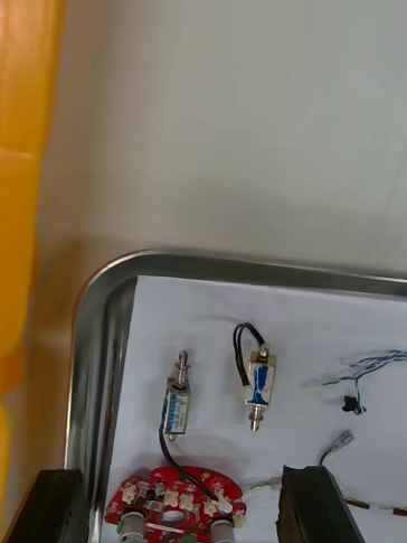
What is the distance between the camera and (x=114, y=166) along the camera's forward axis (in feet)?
0.73

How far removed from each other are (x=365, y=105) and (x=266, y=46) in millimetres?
63

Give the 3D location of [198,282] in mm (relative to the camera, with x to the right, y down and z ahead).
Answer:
(-3, 6, 251)

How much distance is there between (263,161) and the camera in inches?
9.36

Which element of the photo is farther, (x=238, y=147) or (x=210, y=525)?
(x=210, y=525)

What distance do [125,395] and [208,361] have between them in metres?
0.06

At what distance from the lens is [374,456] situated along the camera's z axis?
1.055 ft

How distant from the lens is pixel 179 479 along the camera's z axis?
278 mm

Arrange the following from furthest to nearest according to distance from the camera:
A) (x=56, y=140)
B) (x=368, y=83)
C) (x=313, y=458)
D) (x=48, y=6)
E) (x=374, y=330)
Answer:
(x=313, y=458) → (x=374, y=330) → (x=368, y=83) → (x=56, y=140) → (x=48, y=6)

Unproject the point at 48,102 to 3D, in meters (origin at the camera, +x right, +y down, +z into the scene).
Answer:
(-0.054, -0.059, 0.150)

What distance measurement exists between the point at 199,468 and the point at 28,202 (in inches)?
8.04

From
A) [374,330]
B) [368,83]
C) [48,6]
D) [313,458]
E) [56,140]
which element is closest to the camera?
[48,6]

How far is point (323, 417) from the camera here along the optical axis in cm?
30.0

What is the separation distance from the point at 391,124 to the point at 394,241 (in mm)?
68

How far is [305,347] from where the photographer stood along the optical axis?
27.9 cm

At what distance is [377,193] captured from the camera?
0.26 meters

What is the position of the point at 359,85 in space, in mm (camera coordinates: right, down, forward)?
(82, -98, 235)

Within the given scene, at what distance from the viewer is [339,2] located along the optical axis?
0.22m

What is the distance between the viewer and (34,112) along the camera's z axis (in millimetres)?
149

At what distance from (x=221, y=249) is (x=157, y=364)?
79 millimetres

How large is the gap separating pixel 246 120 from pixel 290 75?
3.1 cm

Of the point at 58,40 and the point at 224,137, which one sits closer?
the point at 58,40

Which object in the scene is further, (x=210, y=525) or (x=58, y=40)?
(x=210, y=525)
